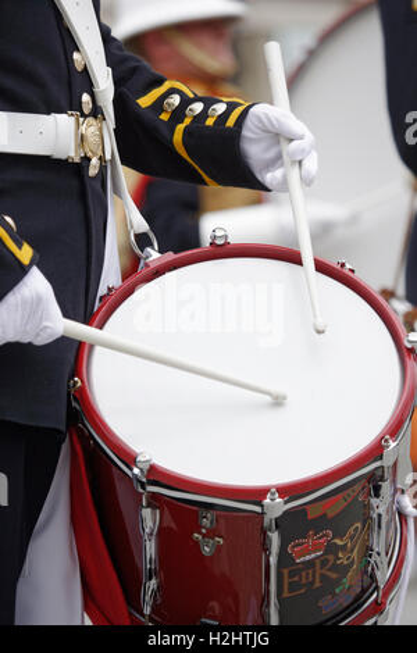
Operator: Is the drumstick near (x=295, y=181)'s width under 0.029 m?
A) No
B) Yes
Robot: B
Operator: Is the white glove near (x=270, y=146)'s width under 0.2 m?
A) No
B) Yes
Robot: B
Operator: If I drew a straight line from the brass belt buckle near (x=88, y=141) to the drum lug near (x=148, y=534), how long would it be?
A) 0.25 m
B) 0.42 m
Robot: B
Operator: So how long's the brass belt buckle?
A) 0.07 m
B) 0.12 m
Robot: A
